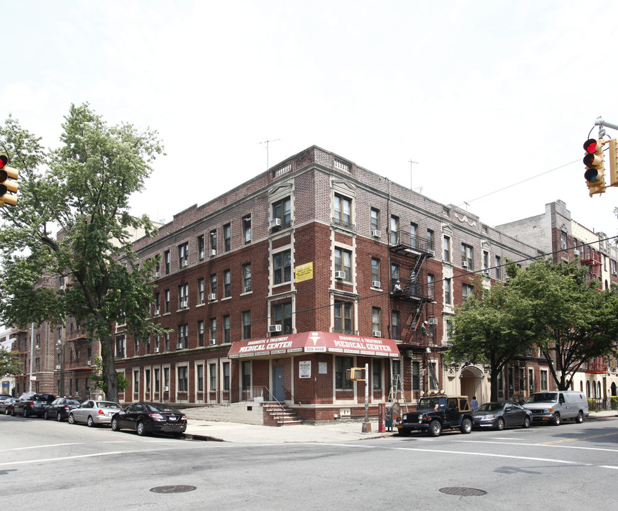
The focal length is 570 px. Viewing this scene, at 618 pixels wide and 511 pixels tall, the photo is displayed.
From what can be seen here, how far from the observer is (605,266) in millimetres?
63781

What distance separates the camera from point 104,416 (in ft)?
94.7

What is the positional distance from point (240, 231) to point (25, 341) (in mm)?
51997

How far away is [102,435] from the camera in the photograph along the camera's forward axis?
23.7 m

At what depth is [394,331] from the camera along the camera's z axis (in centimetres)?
3384

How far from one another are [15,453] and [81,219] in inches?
803

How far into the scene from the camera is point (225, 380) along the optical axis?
3562cm

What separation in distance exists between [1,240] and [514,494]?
107 ft

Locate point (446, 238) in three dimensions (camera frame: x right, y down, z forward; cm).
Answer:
(964, -122, 4000)

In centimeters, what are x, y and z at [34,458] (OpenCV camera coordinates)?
(-756, 558, 1573)

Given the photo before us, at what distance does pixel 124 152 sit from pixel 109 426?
624 inches

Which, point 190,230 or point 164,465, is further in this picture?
point 190,230

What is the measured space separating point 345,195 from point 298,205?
2748 mm

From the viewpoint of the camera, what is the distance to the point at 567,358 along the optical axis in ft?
128

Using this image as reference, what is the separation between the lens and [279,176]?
3294 cm

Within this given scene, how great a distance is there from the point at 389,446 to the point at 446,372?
65.3ft

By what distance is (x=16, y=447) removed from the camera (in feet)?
61.3

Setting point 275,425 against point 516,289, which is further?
point 516,289

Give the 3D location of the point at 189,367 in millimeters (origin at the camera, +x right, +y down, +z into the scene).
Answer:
(-8260, 7793, 39562)

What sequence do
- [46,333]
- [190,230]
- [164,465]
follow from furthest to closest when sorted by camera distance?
[46,333], [190,230], [164,465]

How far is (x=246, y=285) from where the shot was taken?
114 ft

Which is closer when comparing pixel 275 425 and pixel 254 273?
pixel 275 425

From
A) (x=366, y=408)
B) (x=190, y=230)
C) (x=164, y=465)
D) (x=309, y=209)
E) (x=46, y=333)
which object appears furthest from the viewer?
(x=46, y=333)
